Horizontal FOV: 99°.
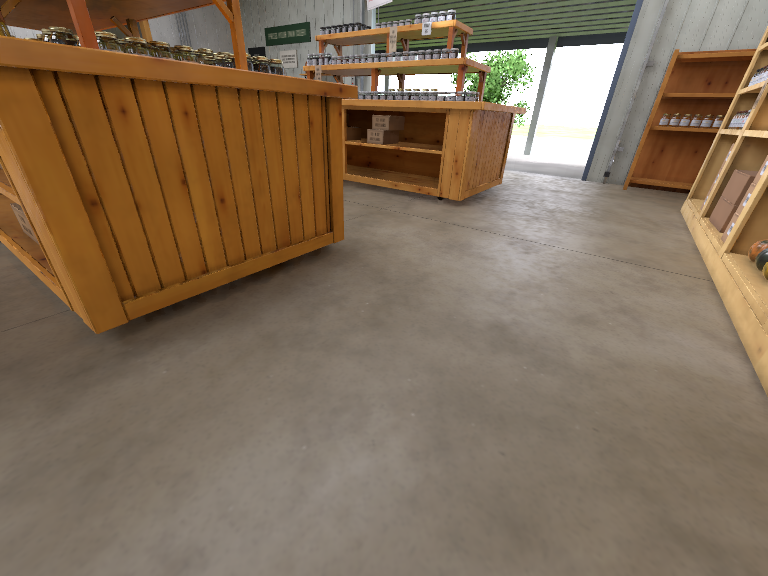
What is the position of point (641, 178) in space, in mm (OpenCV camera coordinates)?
(3202, -1362, 4061)

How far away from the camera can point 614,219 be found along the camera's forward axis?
107.10 inches

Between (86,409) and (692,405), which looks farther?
(692,405)

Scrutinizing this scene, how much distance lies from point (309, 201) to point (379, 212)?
3.597ft

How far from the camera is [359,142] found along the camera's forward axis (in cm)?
326.8

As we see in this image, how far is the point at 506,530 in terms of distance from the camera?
2.059 ft

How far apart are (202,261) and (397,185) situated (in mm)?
2253

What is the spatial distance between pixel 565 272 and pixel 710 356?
2.264ft

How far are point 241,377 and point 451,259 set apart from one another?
4.071 ft

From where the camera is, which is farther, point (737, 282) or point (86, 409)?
point (737, 282)

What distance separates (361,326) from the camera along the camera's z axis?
120.9 centimetres

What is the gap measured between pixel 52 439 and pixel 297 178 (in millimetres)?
1184

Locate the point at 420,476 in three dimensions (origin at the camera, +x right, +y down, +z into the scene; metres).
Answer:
(0.080, 0.413, 0.715)

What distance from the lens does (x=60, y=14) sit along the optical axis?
1709 mm

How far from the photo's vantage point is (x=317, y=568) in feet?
1.850

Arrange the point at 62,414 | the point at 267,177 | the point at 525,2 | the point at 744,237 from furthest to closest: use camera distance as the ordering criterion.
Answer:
the point at 525,2
the point at 744,237
the point at 267,177
the point at 62,414

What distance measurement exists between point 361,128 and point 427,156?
0.922 m

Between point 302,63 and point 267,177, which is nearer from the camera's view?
point 267,177

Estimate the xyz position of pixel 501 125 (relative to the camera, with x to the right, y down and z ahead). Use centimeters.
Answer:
(114.3, -158.1, 317.8)

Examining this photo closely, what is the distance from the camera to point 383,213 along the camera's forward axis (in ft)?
8.527

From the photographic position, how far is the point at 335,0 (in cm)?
561.2

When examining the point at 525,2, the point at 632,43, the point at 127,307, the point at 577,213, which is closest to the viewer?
the point at 127,307

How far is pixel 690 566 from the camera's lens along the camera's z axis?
1.929ft
